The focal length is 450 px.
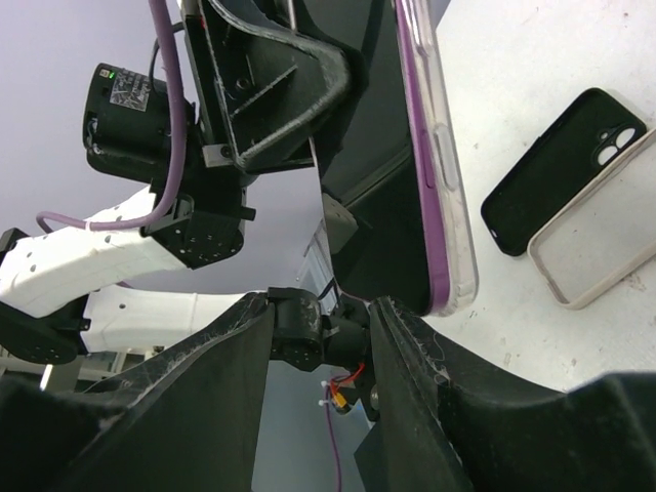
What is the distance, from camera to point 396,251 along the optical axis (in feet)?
0.508

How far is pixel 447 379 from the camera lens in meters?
0.075

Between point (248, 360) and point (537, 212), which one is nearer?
point (248, 360)

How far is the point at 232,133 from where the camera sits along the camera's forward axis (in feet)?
0.689

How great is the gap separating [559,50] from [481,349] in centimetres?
30.0

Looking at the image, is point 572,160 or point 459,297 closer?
point 459,297

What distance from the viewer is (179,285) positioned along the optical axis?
831mm

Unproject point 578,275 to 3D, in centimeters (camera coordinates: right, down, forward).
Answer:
(20.0, 2.3, 35.3)

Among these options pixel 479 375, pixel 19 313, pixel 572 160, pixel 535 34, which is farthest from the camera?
pixel 535 34

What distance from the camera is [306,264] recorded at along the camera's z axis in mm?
842

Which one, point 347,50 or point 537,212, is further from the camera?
point 537,212

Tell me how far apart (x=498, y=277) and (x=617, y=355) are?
0.131 meters

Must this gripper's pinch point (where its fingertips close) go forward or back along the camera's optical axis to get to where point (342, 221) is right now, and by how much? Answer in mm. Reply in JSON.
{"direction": "forward", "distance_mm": 36}

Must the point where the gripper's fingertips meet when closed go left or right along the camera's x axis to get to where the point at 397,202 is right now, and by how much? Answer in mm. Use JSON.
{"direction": "right", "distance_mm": 26}

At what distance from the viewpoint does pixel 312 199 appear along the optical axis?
0.803 m

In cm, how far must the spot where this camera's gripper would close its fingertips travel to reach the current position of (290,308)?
38.2

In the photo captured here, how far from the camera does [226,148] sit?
0.218 m

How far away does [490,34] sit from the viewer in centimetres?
53.4

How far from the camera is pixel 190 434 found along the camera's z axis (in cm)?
6.2

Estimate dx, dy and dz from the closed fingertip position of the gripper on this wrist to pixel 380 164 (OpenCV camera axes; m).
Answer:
(0.021, -0.046, 0.003)

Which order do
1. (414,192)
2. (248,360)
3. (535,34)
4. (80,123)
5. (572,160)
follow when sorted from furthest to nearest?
(80,123)
(535,34)
(572,160)
(414,192)
(248,360)

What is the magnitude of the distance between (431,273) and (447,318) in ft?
1.166

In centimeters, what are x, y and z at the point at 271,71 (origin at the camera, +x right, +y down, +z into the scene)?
(-2.5, -7.7, 19.5)

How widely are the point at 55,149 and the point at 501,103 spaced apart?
608 mm

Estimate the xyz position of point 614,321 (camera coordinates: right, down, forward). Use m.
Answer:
(0.207, 0.054, 0.319)

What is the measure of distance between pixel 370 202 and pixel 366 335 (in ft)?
1.424

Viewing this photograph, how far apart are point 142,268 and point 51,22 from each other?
15.78 inches
